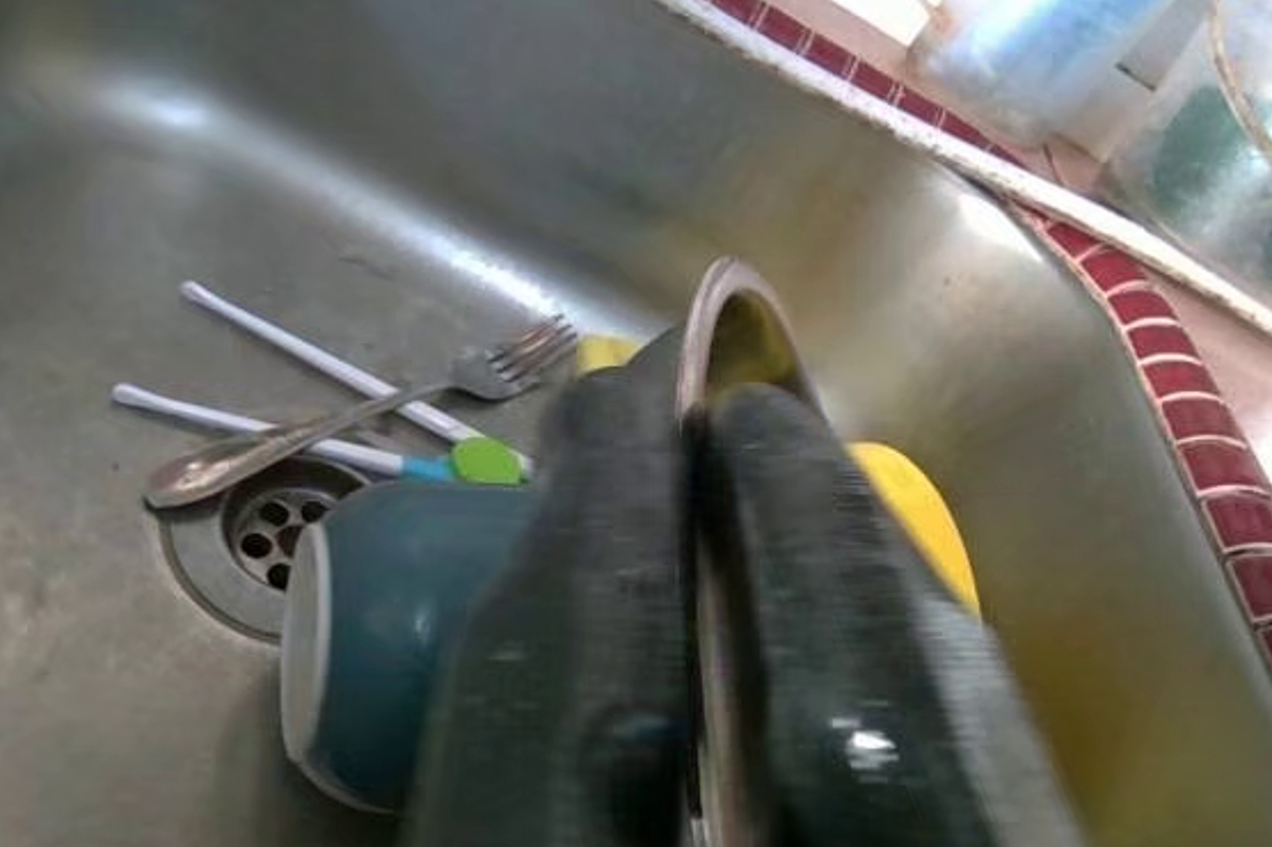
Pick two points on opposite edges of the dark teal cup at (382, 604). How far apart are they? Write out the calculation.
True size ≈ 7.3 cm
Edges: (305, 776), (438, 482)
Size in pixels = √((438 - 305)² + (776 - 482)²) = 323 px
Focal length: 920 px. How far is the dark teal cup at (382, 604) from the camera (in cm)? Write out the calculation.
Distance from the camera = focal length · true size / size in pixels = 920 · 7.3 / 323 = 20.8 cm
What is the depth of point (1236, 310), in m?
0.312
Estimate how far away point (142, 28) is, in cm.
33.5
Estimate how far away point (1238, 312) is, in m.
0.312
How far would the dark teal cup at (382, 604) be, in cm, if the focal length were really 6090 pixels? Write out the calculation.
Distance from the camera = focal length · true size / size in pixels = 6090 · 7.3 / 323 = 137.6 cm
